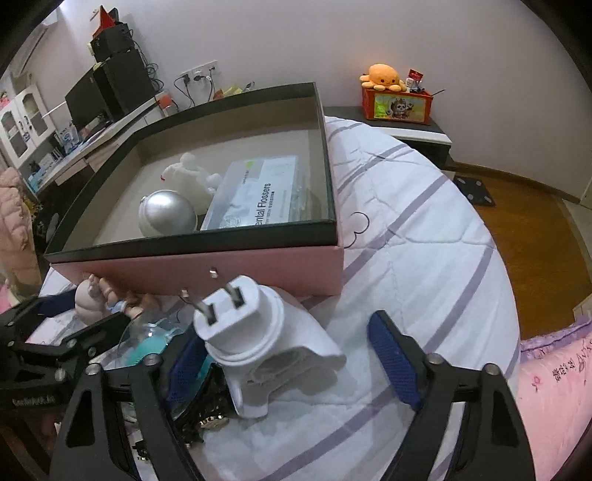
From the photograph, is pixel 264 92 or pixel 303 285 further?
pixel 264 92

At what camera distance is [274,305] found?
0.08m

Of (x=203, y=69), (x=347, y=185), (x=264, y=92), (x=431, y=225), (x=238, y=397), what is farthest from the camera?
(x=203, y=69)

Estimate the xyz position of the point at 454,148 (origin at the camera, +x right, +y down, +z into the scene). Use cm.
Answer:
(105.0, -67.6, 107.7)

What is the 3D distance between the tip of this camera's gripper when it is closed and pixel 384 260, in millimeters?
65

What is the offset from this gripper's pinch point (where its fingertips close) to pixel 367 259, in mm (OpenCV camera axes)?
(46, -33, 6)

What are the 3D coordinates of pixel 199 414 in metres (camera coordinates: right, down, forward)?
(-0.047, 0.082, 0.088)

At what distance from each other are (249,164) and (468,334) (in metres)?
0.18

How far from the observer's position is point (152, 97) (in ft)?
2.92

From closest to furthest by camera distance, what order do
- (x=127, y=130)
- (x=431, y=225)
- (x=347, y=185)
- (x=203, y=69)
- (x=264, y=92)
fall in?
(x=431, y=225), (x=347, y=185), (x=264, y=92), (x=127, y=130), (x=203, y=69)

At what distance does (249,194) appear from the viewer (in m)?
0.14

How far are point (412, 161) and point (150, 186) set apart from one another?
0.30 m

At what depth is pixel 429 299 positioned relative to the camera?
0.369ft

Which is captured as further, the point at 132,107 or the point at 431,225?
the point at 132,107

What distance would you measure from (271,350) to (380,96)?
1092 millimetres

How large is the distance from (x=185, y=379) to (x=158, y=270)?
2.70 inches

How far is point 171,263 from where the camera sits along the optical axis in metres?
0.11

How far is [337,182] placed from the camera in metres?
0.18

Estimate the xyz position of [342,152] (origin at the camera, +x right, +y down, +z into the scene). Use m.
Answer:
(0.050, -0.100, 0.206)

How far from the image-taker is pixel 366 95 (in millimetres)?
812

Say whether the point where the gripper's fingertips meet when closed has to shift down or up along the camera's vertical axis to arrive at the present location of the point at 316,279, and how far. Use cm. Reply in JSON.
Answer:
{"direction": "up", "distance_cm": 2.4}

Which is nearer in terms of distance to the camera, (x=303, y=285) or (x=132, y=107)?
(x=303, y=285)

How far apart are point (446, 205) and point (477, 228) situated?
3.3cm

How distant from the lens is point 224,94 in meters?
0.87

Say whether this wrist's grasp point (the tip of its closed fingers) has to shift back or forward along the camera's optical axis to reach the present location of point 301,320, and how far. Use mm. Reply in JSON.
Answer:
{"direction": "back", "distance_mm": 38}

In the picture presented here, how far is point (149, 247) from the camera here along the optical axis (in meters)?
0.10

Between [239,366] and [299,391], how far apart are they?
0.04 meters
